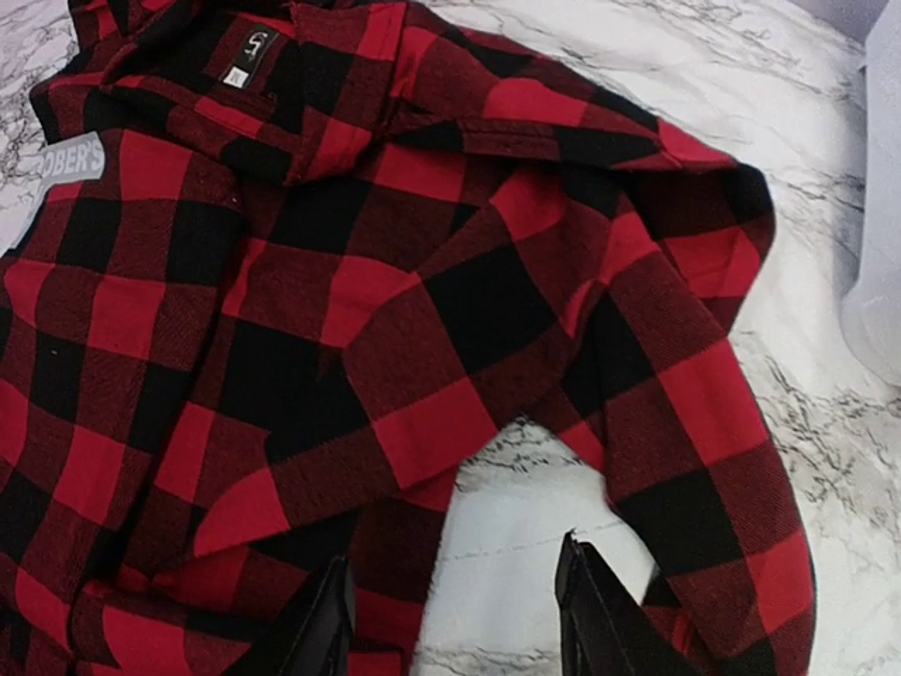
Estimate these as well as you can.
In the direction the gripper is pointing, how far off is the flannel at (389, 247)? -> Still 13 centimeters.
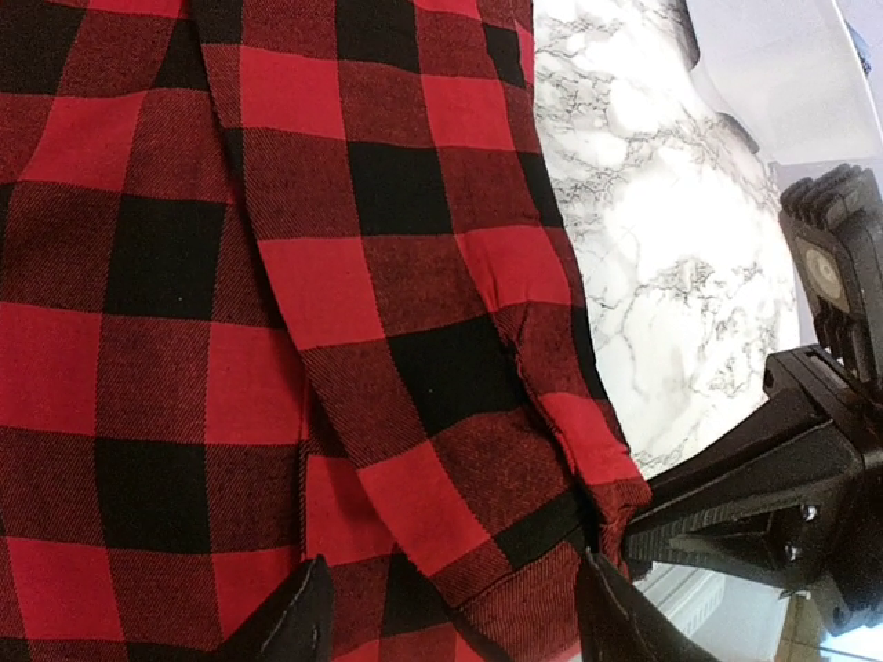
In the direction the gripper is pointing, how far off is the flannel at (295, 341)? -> Still 7 centimeters.
